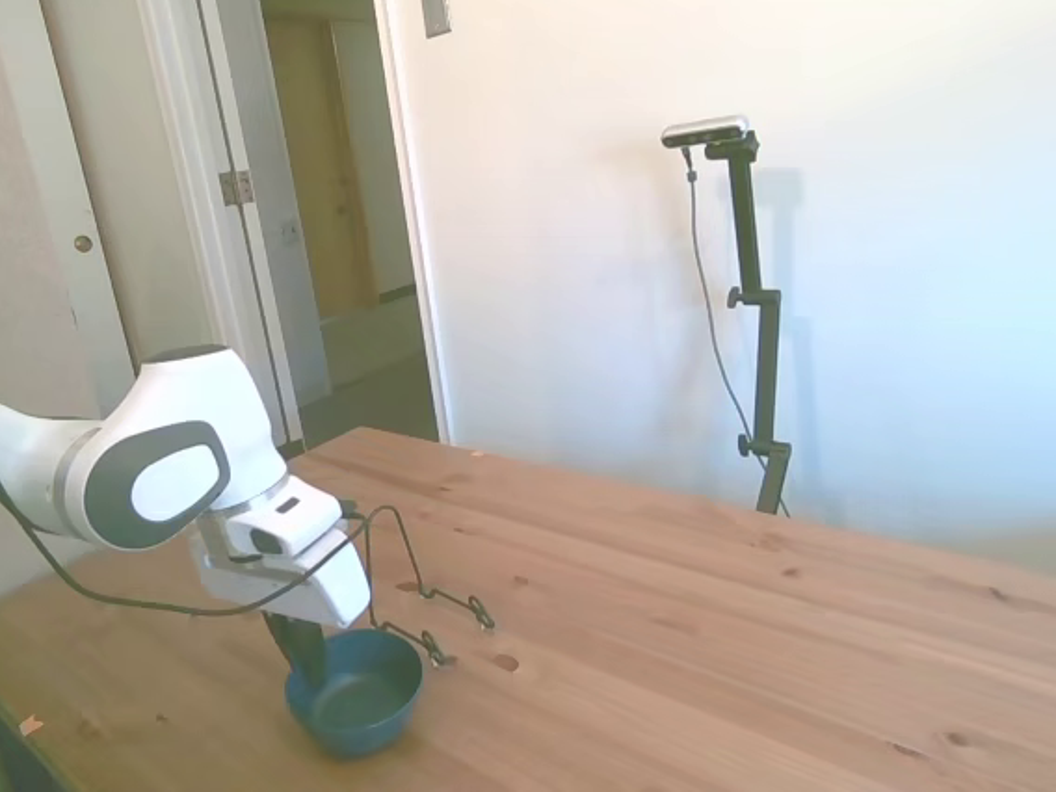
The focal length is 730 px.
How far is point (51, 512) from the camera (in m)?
0.550
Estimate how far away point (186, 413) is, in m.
0.569
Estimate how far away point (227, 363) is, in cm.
60.3
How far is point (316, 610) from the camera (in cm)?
62.3
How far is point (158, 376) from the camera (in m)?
0.575
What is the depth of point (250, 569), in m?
0.664
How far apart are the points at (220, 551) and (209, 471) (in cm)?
10.2
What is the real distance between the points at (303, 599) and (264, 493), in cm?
9.9
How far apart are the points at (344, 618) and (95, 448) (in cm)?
23.9
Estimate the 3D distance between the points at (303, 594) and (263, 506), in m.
0.084
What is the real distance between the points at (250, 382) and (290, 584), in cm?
17.9
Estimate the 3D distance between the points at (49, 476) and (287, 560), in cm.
19.1
